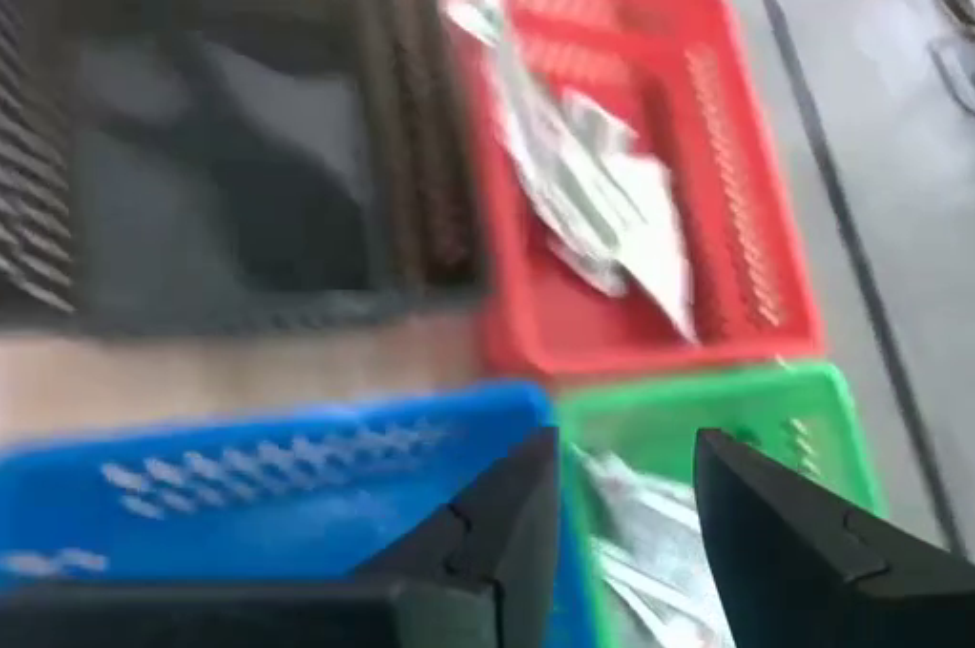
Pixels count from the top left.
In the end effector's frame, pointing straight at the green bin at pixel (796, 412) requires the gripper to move down.
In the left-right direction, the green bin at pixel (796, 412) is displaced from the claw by 2.8 inches right.
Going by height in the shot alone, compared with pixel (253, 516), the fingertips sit higher.
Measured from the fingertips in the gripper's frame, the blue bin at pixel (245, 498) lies 3.8 inches left, 1.5 inches down and 1.6 inches forward.
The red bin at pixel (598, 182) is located 6.0 inches from the end effector's fingertips.
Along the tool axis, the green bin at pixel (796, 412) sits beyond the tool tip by 4.0 inches.
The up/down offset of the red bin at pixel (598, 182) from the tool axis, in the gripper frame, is 1.2 inches up.
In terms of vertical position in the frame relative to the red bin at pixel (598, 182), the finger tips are further down.
